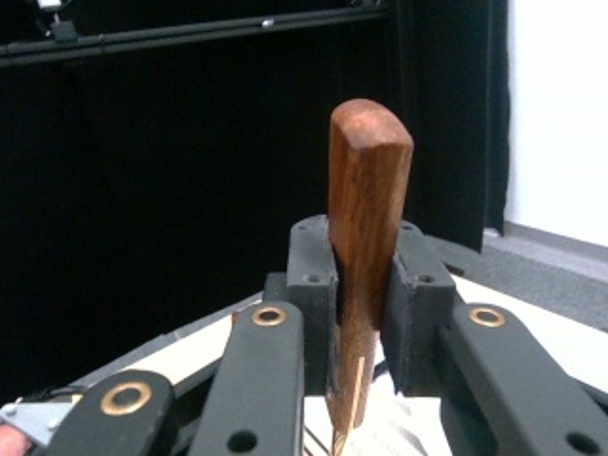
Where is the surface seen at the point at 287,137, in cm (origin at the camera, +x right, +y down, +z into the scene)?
(-5.3, -30.9, 142.0)

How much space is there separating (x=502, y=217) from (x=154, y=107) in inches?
63.01

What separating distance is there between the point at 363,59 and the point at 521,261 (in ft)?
3.51

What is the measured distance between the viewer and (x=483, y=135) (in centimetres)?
136.9

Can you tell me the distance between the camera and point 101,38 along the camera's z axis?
106.8 cm

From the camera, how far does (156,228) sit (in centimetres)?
126.4

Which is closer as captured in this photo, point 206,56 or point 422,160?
point 206,56

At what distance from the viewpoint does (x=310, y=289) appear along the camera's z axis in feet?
0.25

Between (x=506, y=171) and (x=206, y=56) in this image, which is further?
(x=506, y=171)

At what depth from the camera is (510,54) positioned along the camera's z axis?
1.66 m

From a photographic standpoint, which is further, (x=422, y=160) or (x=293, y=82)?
(x=422, y=160)

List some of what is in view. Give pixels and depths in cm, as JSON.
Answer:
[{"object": "wooden handle", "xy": [371, 171], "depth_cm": 7.3}]

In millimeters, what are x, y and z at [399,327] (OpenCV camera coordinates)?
(19, 19, 80)

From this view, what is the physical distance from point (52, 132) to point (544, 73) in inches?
66.93

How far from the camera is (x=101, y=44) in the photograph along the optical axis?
107.1 centimetres

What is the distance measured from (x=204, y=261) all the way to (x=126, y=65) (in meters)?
0.62

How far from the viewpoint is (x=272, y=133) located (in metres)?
1.39

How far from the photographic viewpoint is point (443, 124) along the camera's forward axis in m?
1.47
